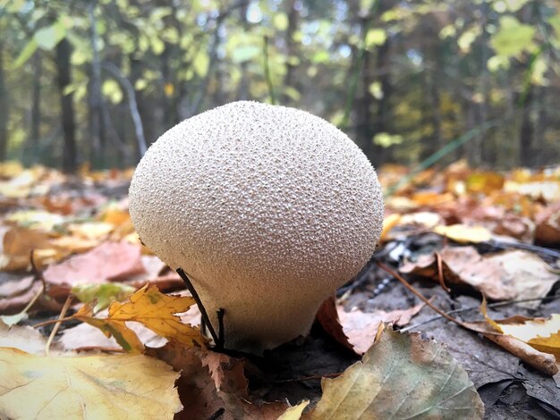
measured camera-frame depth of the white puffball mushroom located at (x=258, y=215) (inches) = 6.9
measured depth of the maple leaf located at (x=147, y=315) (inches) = 7.2
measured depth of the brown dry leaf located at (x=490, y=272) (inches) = 10.2
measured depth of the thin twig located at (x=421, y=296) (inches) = 9.3
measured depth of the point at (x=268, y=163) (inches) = 7.1
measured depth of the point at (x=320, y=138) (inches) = 7.4
